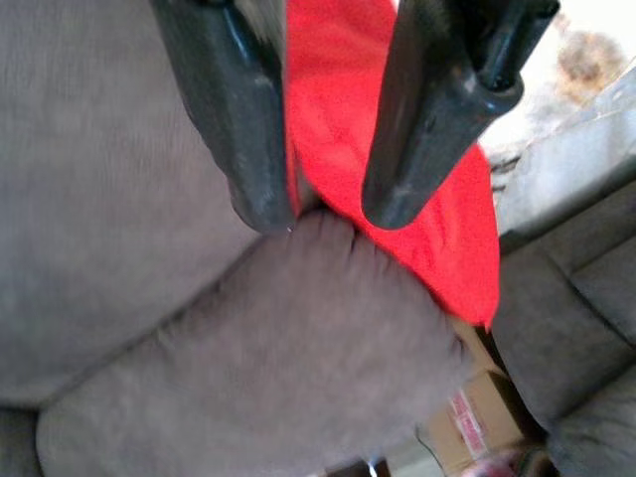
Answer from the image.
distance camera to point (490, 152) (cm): 90.8
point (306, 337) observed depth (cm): 36.4
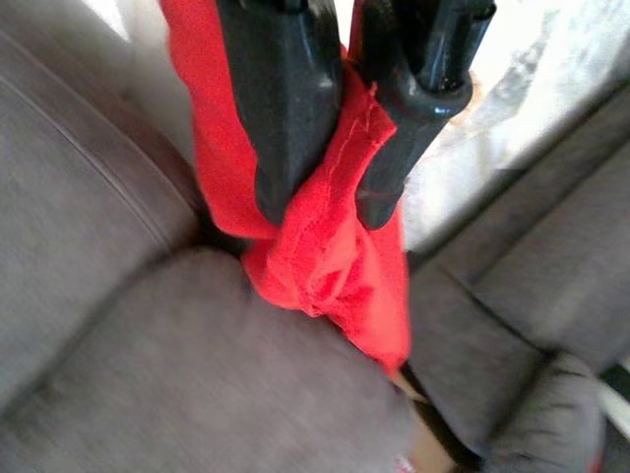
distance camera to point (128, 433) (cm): 23.2
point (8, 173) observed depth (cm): 22.2
